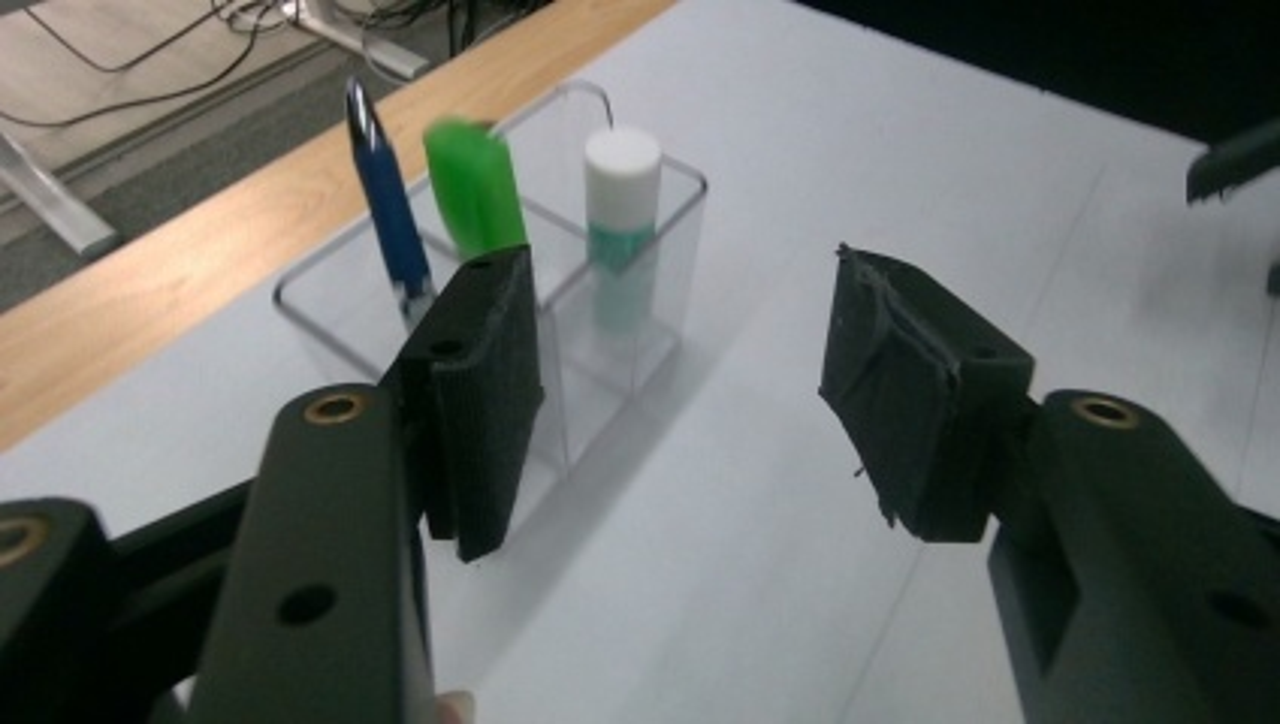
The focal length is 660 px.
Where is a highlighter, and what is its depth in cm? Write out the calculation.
Location: (469, 155)
Opposite edges: (436, 192), (510, 178)
Apparent size = sqrt((510 - 436)^2 + (192 - 178)^2) = 75 px
Physical size ≈ 2.0 cm
Distance = focal length * physical size / apparent size = 660 * 2.0 / 75 = 17.6 cm
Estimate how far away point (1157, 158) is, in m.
0.387
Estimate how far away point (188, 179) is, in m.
1.360
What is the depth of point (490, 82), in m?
0.450
